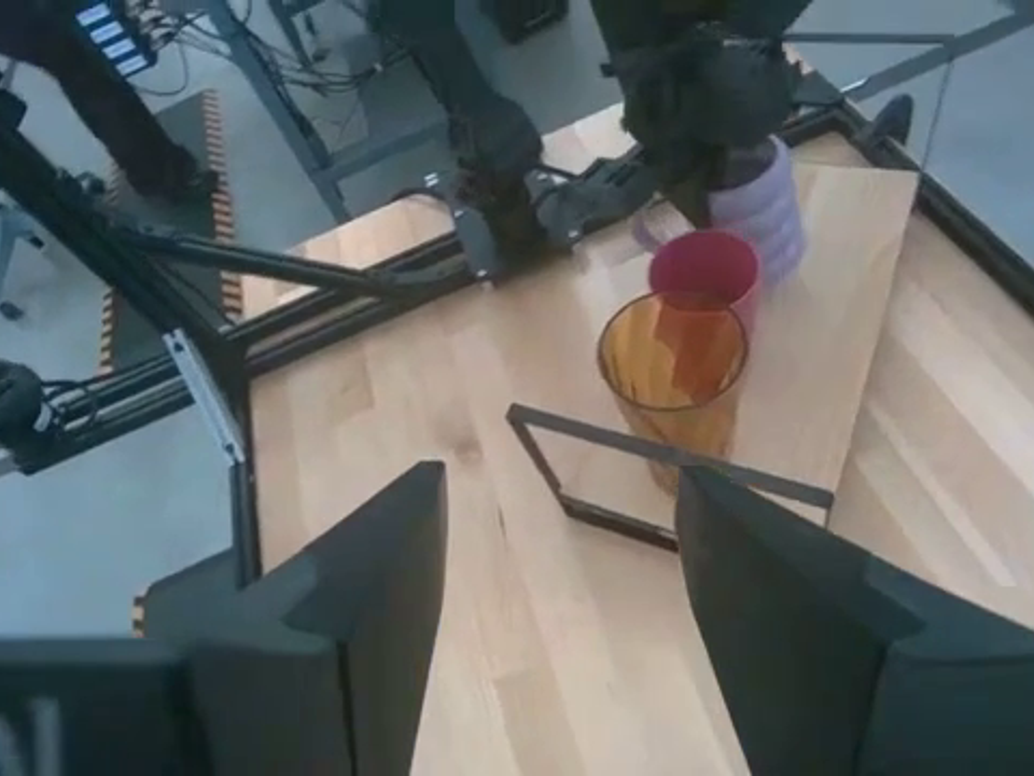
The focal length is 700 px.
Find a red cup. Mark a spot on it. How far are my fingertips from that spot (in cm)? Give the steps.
Where the fingertips would meet: pixel (571, 508), depth ≈ 10.9 cm
Red cup: pixel (705, 261), depth ≈ 51.2 cm
Ahead = object depth - fingertip depth = 51.2 - 10.9 = 40.3 cm
Right of the fingertips ≈ 13.7 cm
Down from the fingertips ≈ -11.1 cm
Distance = √(ahead² + right² + down²) = √(40.3² + 13.7² + (-11.1)²) = 44.0 cm
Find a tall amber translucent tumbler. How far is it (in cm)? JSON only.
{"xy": [671, 343], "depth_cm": 48.4}
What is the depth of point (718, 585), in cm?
9.0
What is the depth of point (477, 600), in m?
0.591
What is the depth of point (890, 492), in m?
0.540
